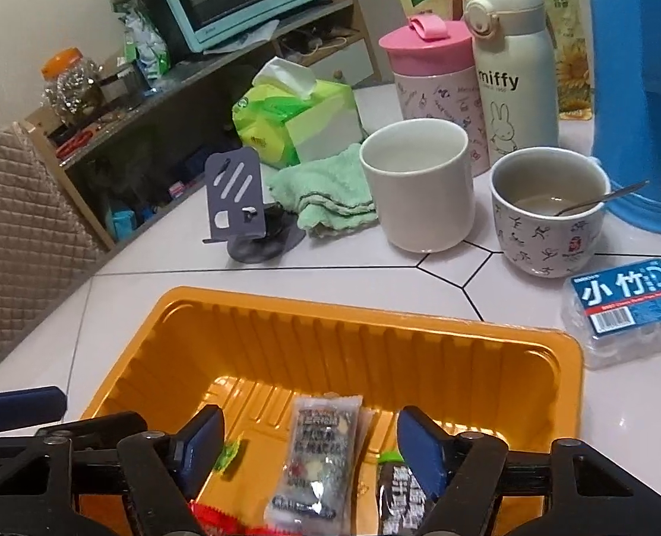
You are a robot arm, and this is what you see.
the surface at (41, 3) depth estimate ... 33.8 inches
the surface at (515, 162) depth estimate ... 12.1 inches
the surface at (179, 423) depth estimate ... 11.5 inches
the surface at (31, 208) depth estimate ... 34.6 inches
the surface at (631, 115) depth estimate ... 10.4 inches
